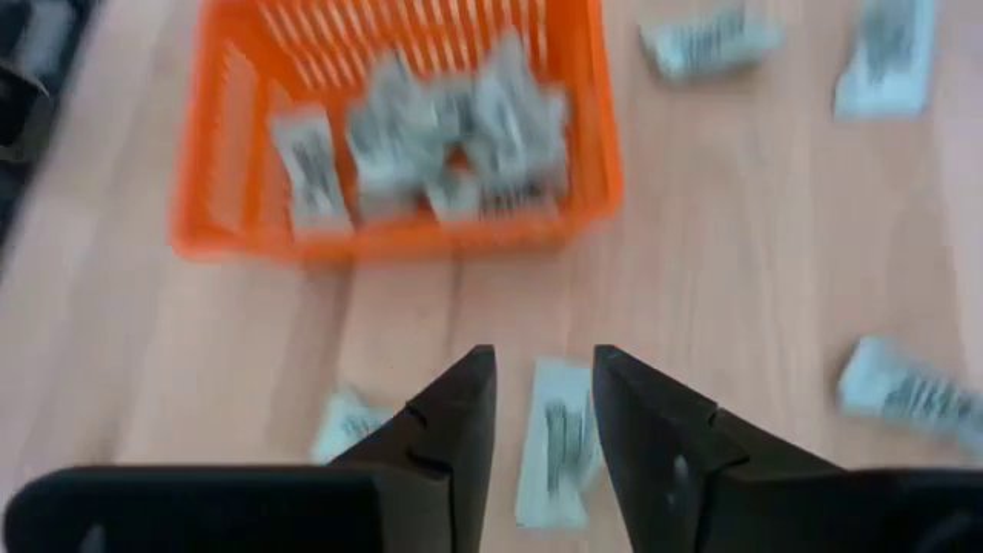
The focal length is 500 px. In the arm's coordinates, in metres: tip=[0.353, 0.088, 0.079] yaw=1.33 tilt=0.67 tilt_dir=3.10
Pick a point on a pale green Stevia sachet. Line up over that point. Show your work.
Pale green Stevia sachet: pixel (556, 447)
Spot straight below the gripper: (557, 394)
Offset right in the picture ≈ -0.001 m
Offset up in the picture ≈ -0.020 m
Picture right, in the arm's axes = (cos(yaw), sin(yaw)) = (cos(1.33), sin(1.33)) = (0.238, 0.971)
Picture up, in the arm's axes = (-sin(yaw), cos(yaw)) = (-0.971, 0.238)
Move = offset right · picture right + offset up · picture up = -0.001 · (0.238, 0.971) + (-0.020) · (-0.971, 0.238) = (0.019, -0.006) m
New position = tip + move = (0.353, 0.088) + (0.019, -0.006) = (0.372, 0.082) m
Length of the move = √(0.019² + (-0.006)²) = 0.01992 m
Already lined up (within 0.02 m)? 0.01992 < 0.02, so yes
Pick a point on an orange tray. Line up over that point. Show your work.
Orange tray: pixel (599, 185)
Spot straight below the gripper: (557, 394)
Offset right in the picture ≈ 0.017 m
Offset up in the picture ≈ 0.062 m
Picture right, in the arm's axes = (cos(yaw), sin(yaw)) = (cos(1.33), sin(1.33)) = (0.238, 0.971)
Picture up, in the arm's axes = (-sin(yaw), cos(yaw)) = (-0.971, 0.238)
Move = offset right · picture right + offset up · picture up = 0.017 · (0.238, 0.971) + 0.062 · (-0.971, 0.238) = (-0.056, 0.031) m
New position = tip + move = (0.353, 0.088) + (-0.056, 0.031) = (0.297, 0.119) m
Length of the move = √((-0.056)² + 0.031²) = 0.064 m
Already lined up (within 0.02 m)? 0.064 ≥ 0.02, so no
